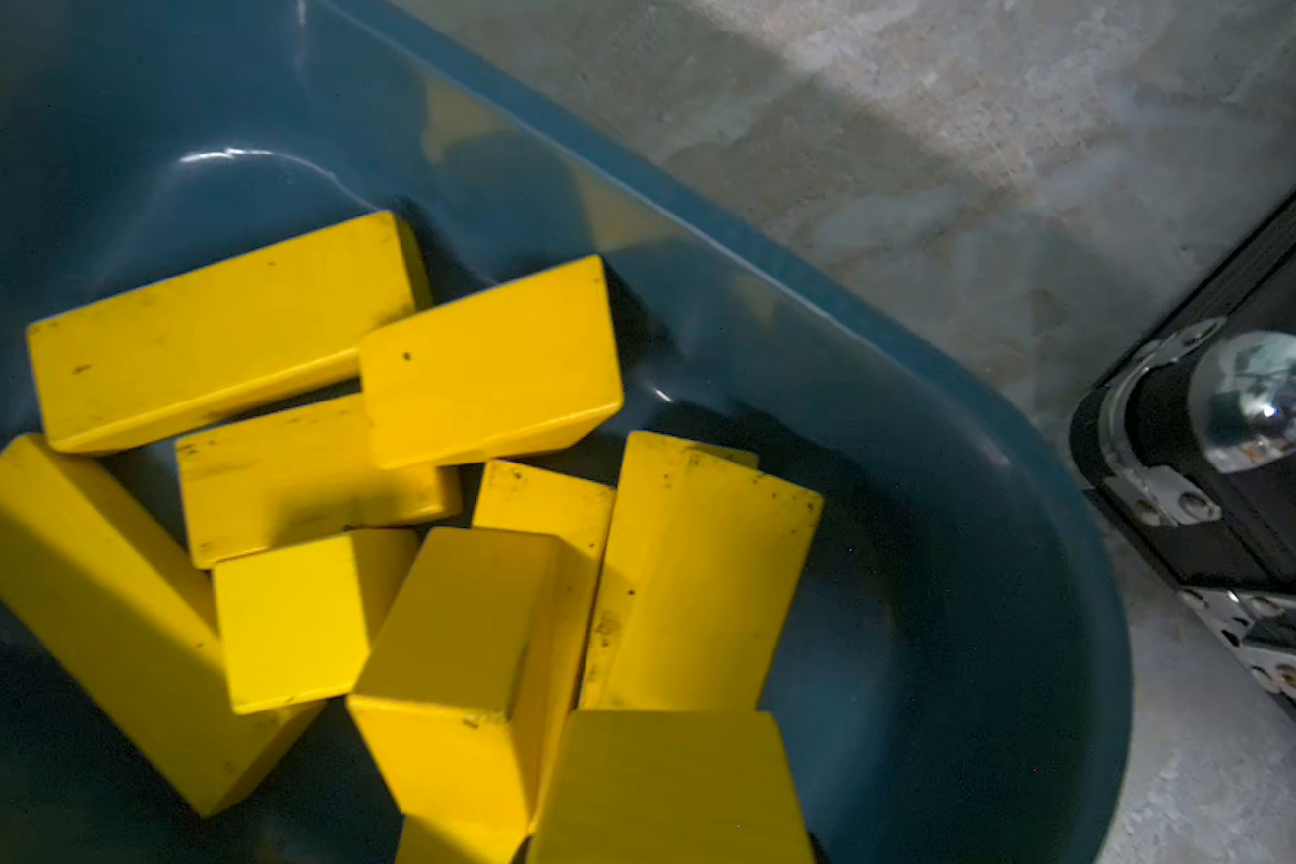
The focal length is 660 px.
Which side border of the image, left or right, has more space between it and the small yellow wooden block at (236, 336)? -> right
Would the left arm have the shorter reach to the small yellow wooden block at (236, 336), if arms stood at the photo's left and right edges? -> yes
